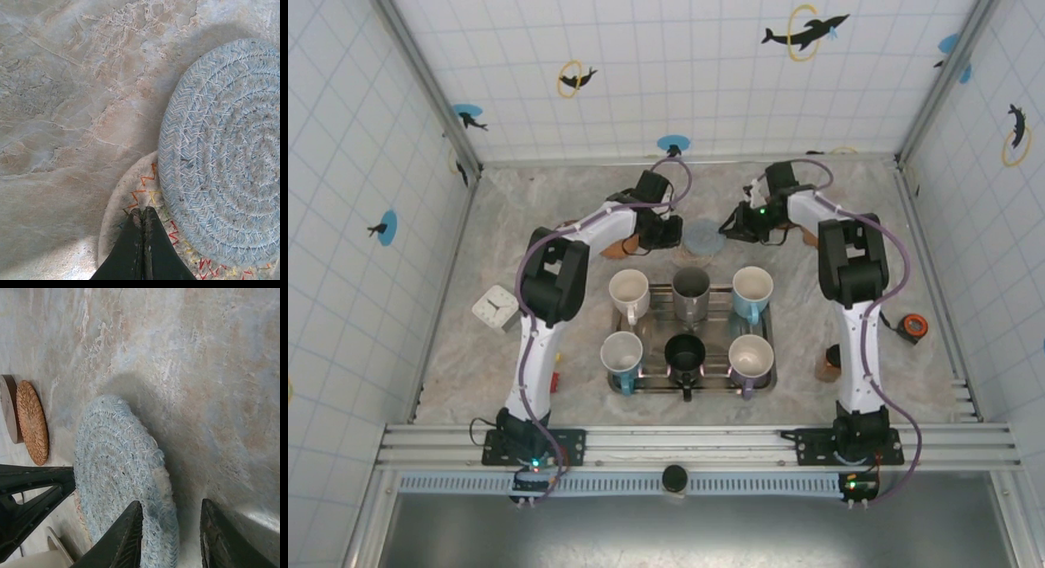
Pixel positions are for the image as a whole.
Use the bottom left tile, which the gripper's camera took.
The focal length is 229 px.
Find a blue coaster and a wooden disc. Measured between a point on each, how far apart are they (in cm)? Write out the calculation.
Blue coaster: pixel (121, 475), depth ≈ 11.7 cm
Wooden disc: pixel (8, 407), depth ≈ 34.8 cm
Difference across the image ≈ 22.8 cm
Depth difference = 34.8 - 11.7 = 23.1 cm
Distance = √(difference across the image² + depth difference²) = √(22.8² + 23.1²) = 32.5 cm
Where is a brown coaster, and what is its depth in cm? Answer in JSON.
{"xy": [31, 422], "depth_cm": 27.7}
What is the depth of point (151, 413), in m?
0.111
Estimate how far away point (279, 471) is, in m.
0.070
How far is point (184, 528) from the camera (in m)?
0.108
